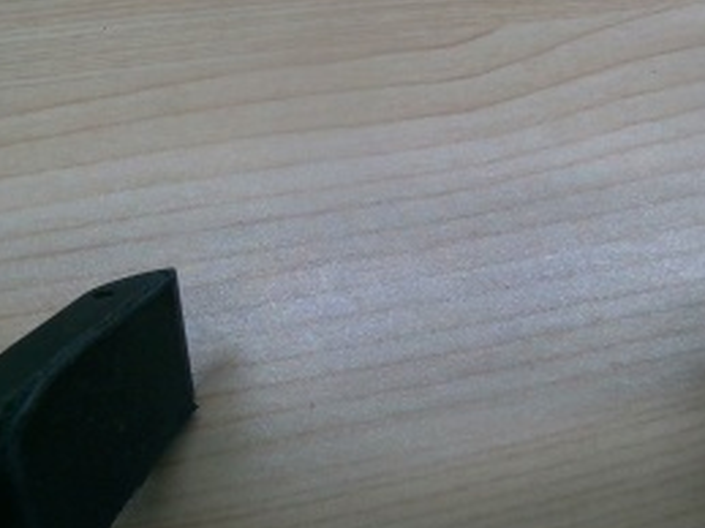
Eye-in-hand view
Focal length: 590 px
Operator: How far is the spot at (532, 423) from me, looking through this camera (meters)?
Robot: Around 0.124 meters
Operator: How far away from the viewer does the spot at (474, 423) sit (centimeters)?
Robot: Around 12.5 centimeters
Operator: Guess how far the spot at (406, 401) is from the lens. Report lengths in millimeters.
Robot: Around 127 millimeters
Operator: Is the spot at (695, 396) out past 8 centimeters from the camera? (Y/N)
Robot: Y
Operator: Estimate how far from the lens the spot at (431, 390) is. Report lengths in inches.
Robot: Around 5.0 inches
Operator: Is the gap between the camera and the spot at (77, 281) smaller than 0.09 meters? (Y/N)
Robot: N
